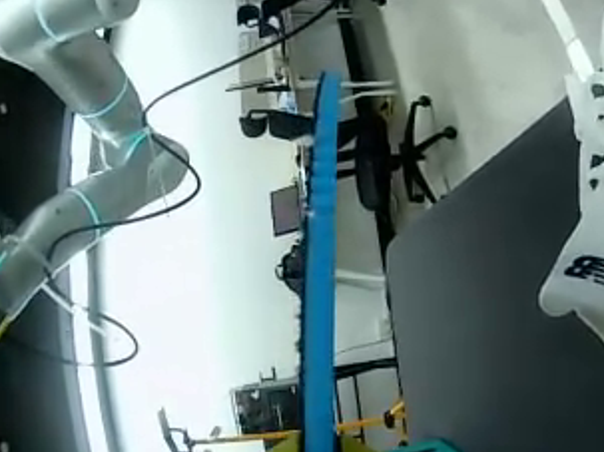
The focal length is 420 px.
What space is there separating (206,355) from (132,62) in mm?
2761

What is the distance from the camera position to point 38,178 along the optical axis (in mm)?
3131

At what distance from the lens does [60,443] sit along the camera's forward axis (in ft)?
8.792

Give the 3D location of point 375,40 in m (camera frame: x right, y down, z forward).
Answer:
(0.590, -1.557, 3.223)

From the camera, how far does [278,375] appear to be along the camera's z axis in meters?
3.060

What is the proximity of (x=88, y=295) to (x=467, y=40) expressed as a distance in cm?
322.0

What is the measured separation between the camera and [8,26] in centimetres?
33.9

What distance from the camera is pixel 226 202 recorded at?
3.322 metres

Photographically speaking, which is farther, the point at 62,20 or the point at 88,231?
the point at 88,231

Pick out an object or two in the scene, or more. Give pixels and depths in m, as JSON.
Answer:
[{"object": "insole", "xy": [321, 279], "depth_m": 0.097}]

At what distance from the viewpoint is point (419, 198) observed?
263.5 centimetres

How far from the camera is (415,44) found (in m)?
2.446

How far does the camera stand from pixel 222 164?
3.382 meters

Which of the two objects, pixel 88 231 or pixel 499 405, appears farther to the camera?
pixel 88 231

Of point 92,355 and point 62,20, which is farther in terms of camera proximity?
point 92,355

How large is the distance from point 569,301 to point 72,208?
60.8 centimetres

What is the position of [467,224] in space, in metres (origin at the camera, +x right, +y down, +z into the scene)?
(0.218, -0.007, 0.529)

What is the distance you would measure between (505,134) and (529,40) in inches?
17.40
